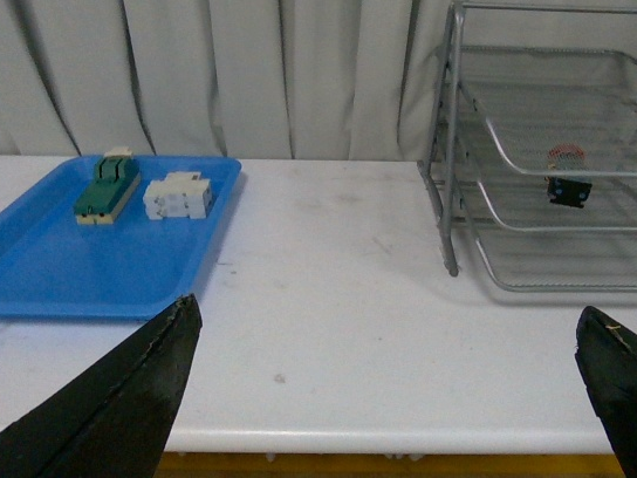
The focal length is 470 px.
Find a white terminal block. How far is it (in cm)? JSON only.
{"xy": [183, 193], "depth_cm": 60.1}
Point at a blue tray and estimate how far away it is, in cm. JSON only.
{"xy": [35, 264], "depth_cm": 53.1}
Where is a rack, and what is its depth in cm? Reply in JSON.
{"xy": [581, 96], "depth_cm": 67.0}
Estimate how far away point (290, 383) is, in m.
0.396
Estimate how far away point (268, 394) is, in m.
0.386
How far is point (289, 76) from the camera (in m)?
0.694
